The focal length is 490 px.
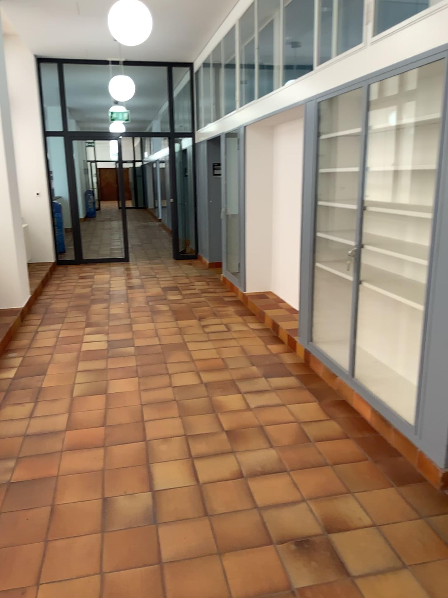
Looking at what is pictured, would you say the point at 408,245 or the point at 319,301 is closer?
the point at 408,245

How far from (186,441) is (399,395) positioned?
1.41m

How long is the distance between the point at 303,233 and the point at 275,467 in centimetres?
199

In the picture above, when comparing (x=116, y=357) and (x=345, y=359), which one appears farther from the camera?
(x=116, y=357)

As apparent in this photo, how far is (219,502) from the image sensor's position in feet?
8.12

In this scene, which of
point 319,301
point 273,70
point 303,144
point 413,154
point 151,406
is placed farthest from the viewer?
point 273,70

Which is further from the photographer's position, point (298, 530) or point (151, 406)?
point (151, 406)

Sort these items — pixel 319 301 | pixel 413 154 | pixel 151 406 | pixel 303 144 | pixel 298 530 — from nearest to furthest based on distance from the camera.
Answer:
pixel 298 530 → pixel 413 154 → pixel 151 406 → pixel 303 144 → pixel 319 301

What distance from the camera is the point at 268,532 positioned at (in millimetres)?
2260

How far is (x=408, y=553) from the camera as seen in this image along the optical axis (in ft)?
6.99

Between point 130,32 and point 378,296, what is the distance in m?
3.00

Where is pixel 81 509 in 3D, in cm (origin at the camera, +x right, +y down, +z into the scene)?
(-69, 106, 242)

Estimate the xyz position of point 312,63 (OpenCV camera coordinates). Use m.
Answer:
(0.71, -1.83, 3.94)

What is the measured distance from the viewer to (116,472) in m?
2.73

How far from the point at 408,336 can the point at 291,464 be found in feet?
3.83

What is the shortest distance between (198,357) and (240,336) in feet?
2.29

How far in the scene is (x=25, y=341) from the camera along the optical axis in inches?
192

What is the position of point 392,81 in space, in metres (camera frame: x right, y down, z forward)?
(1.15, -1.43, 3.37)

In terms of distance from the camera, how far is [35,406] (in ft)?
11.6

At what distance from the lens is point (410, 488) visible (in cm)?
257

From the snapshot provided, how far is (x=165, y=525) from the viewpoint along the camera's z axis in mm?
2311

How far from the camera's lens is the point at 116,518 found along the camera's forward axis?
92.8 inches

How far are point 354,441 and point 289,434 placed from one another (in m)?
0.40
